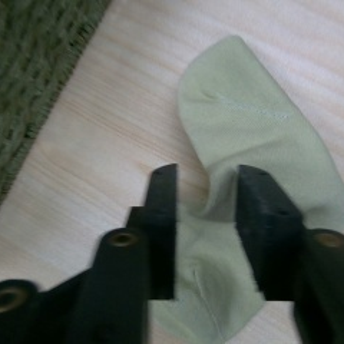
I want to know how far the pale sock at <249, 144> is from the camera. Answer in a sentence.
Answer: It's 130 millimeters away.
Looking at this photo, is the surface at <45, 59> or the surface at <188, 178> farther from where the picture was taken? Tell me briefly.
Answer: the surface at <188, 178>
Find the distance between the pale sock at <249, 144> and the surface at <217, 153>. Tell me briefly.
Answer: Around 14 millimeters, point to point.
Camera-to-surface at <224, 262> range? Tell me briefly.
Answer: Depth: 153 millimeters.
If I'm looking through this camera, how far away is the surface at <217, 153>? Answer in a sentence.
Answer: That's 133 millimeters.
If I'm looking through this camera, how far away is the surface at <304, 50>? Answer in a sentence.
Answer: It's roughly 153 millimeters from the lens.
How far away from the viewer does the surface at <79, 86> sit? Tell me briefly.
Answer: About 162 millimeters from the camera.
